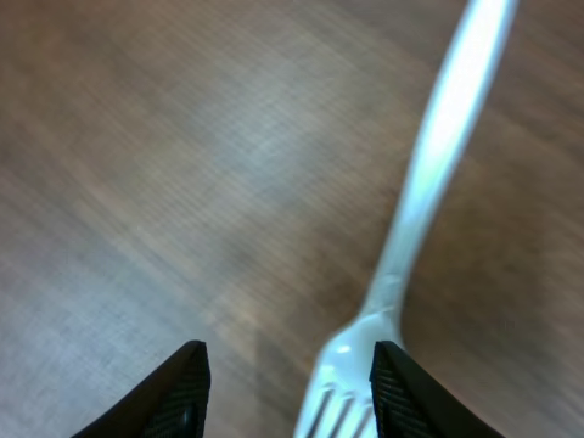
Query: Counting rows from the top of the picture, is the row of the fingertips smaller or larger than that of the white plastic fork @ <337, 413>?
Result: smaller
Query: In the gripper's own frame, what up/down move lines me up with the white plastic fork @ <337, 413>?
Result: down: 4.8 cm
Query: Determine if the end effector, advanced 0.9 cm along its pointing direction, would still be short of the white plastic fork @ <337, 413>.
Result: yes
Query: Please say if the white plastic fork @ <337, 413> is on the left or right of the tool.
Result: right
